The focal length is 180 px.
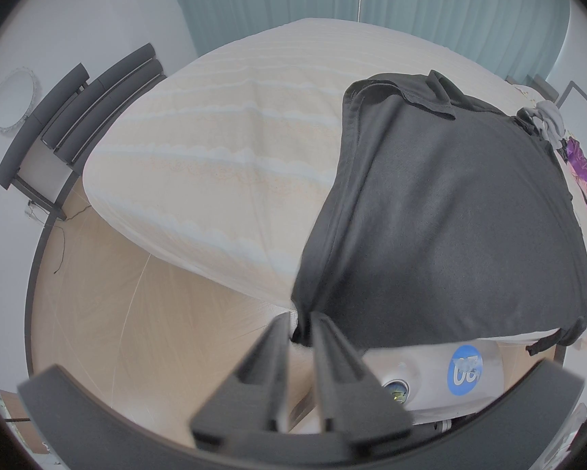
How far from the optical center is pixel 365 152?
0.14 m

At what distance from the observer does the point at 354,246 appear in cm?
11.7

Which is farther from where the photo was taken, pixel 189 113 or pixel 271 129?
pixel 189 113

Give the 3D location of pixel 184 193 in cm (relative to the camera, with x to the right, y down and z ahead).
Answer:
(-10.0, -3.7, 14.4)

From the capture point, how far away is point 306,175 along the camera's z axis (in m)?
0.14

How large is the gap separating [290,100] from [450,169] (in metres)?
0.19

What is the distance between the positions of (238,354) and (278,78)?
0.65m

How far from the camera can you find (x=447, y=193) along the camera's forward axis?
0.379 feet

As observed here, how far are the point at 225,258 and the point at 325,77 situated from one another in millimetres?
276

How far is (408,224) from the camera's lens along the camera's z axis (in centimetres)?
11.5

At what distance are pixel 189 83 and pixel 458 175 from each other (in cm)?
44.1

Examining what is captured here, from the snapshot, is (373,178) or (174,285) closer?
(373,178)

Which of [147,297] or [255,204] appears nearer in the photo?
[255,204]

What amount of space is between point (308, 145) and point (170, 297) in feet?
2.10

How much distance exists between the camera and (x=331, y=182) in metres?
0.13

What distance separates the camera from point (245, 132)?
0.16 m

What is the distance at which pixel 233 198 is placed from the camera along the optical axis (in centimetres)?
13.6

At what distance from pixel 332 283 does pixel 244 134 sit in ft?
0.52

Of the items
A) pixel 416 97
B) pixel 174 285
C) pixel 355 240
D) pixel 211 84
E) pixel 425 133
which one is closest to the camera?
pixel 355 240

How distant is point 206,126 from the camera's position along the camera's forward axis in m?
0.17

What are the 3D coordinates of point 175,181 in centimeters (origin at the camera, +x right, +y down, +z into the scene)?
(-11.6, -5.1, 14.9)

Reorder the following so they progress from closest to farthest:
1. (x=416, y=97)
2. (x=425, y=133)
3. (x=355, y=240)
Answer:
(x=355, y=240) < (x=425, y=133) < (x=416, y=97)

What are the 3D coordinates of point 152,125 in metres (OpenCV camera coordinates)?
(-0.213, -0.158, 0.192)
